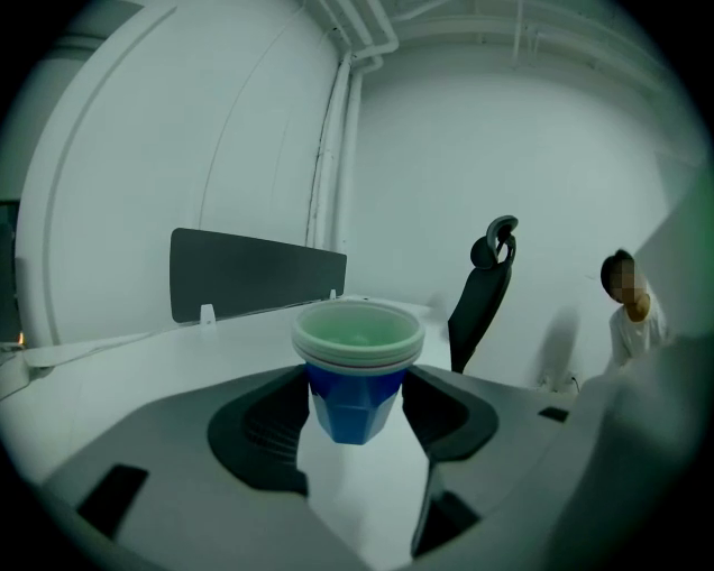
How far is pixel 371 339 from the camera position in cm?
9.9

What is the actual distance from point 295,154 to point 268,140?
16.0cm

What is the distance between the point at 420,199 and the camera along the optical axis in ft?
3.11

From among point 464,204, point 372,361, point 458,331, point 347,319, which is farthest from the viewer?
point 464,204

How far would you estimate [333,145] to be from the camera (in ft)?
2.67

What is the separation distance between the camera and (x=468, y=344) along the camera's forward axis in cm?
38.4

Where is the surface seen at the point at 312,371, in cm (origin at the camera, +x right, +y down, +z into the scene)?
(-2.1, 4.2, 7.5)

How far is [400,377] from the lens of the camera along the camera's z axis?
0.262 ft

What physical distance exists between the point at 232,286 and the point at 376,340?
1.677ft

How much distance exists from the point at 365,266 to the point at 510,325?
991mm

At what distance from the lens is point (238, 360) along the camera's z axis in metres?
0.27

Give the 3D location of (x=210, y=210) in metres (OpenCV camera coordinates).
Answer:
(-0.474, -0.244, 0.424)

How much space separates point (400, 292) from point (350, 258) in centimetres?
39.1

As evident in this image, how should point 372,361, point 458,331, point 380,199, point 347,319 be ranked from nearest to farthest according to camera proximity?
point 372,361 → point 347,319 → point 458,331 → point 380,199

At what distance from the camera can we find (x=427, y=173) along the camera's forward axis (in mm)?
917

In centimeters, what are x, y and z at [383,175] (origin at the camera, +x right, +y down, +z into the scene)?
(17.5, -73.4, 101.0)

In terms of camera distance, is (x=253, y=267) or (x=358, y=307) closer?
(x=358, y=307)

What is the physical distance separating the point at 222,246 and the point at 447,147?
1.33m

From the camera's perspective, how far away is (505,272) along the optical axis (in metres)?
0.31

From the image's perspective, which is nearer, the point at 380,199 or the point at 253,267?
the point at 253,267

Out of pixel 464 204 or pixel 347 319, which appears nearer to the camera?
pixel 347 319

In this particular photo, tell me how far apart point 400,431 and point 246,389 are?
0.656ft

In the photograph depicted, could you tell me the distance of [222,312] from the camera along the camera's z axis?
421 millimetres
